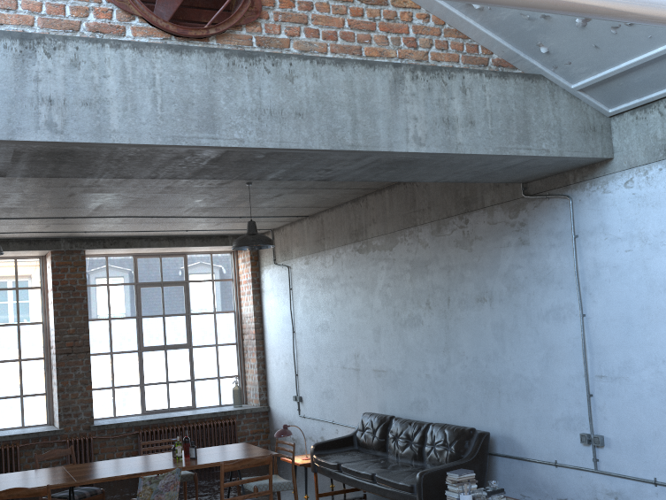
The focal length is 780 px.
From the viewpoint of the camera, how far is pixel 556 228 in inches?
287

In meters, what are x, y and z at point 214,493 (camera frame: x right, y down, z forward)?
(-1.63, 3.34, 10.62)

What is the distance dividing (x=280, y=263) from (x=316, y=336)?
1.74 metres

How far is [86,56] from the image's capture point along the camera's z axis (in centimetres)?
483

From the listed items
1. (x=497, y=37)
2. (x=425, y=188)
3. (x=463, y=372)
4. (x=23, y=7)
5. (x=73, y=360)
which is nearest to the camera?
(x=23, y=7)

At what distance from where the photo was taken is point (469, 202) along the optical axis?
333 inches

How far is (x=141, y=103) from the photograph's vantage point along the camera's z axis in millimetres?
4944

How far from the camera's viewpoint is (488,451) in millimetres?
7954

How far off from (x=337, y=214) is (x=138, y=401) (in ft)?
17.4

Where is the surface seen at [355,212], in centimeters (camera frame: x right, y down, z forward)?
(31, -50, 1075)

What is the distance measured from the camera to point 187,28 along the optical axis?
5192 mm

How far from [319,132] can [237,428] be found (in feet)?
30.0

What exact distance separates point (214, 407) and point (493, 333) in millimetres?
7399

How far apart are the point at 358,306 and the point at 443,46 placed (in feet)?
16.9

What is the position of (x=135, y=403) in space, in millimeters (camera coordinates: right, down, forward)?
(-3479, 2715, 13607)

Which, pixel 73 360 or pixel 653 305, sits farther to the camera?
pixel 73 360

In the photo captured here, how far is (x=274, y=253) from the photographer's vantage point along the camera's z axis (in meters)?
13.4

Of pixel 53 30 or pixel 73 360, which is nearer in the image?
pixel 53 30

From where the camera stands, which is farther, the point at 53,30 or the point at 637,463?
the point at 637,463

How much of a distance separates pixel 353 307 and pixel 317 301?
1141mm

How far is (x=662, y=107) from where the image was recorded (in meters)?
6.24

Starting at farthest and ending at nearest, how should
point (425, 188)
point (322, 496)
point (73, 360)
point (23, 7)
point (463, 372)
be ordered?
point (73, 360)
point (322, 496)
point (425, 188)
point (463, 372)
point (23, 7)

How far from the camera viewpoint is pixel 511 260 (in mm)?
7866
